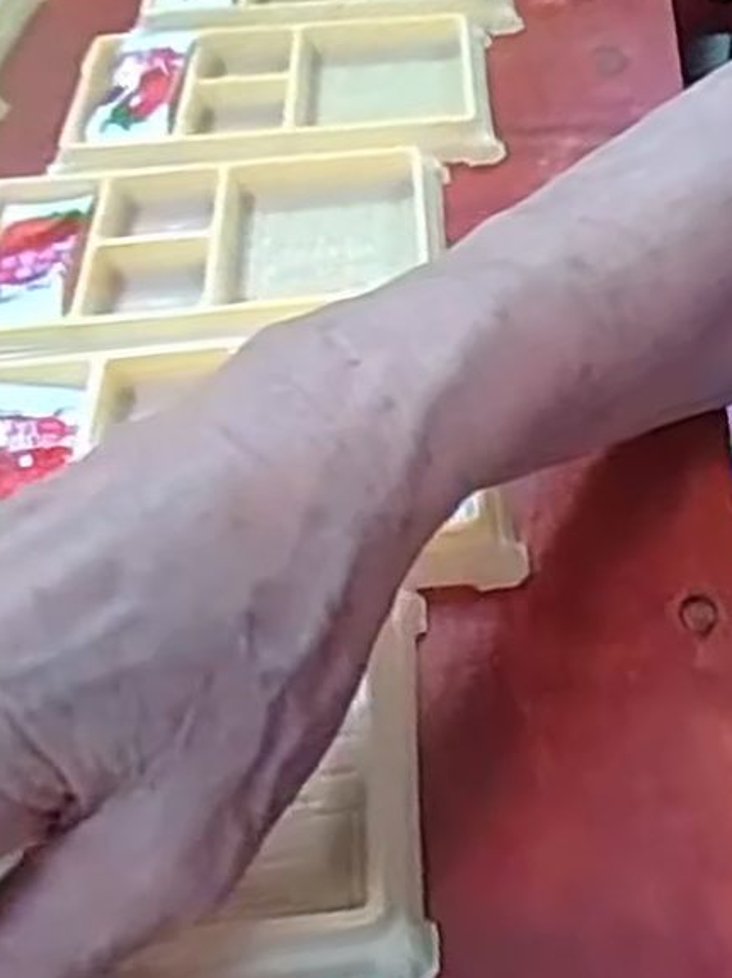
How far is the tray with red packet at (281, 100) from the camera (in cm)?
41.0
